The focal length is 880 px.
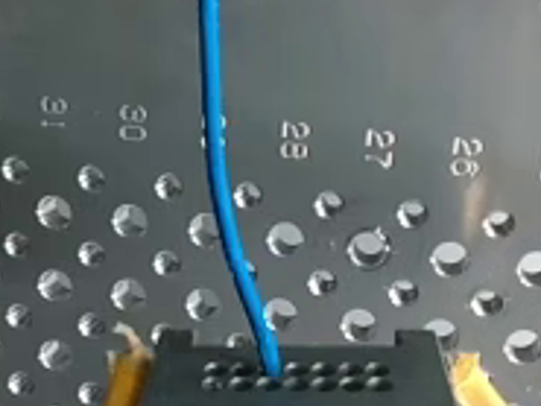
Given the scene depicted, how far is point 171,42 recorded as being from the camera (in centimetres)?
20.9

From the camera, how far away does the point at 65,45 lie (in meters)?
0.214

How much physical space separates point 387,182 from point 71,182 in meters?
0.079

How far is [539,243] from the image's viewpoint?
205 millimetres

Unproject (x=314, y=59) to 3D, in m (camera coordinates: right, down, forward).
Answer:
(0.010, -0.033, 0.204)

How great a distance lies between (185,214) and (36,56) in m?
0.052

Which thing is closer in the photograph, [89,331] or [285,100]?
[285,100]

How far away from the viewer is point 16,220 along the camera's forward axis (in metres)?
0.228

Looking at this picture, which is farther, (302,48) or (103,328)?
(103,328)

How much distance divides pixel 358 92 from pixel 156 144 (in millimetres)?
51

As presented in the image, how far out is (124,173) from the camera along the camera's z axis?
0.219 metres

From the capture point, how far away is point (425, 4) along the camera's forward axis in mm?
197

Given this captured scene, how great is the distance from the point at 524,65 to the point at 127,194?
99mm

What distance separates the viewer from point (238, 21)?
0.673ft

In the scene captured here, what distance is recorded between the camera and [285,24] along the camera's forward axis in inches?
8.01

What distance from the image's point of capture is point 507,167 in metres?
0.202

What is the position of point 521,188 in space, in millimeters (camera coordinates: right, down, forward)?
(58, -3, 203)

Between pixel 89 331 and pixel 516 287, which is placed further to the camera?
pixel 89 331

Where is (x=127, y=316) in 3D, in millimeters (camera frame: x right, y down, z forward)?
(-37, 30, 229)

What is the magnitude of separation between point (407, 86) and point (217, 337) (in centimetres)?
8.0
